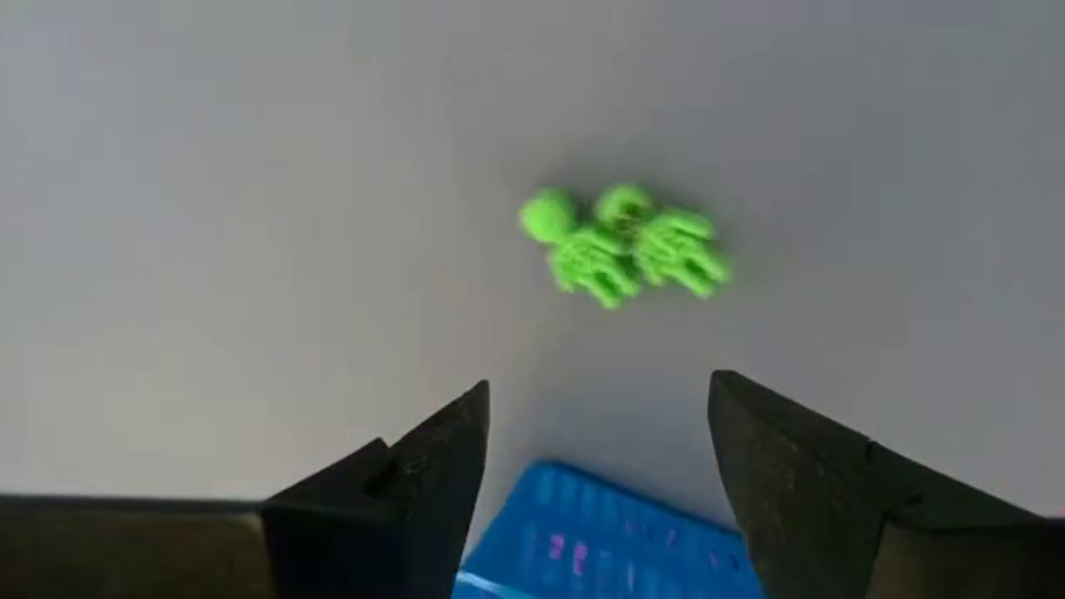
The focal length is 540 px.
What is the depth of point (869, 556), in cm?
6.1
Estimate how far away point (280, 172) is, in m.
0.16
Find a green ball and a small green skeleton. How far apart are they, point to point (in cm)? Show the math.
Green ball: pixel (549, 210), depth ≈ 13.4 cm
Small green skeleton: pixel (586, 258), depth ≈ 13.8 cm
Difference across the image ≈ 1.5 cm
Depth difference = 13.8 − 13.4 = 0.4 cm
Straight-line distance = √(difference across the image² + depth difference²) = √(1.5² + 0.4²) = 1.6 cm
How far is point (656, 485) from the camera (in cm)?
18.3
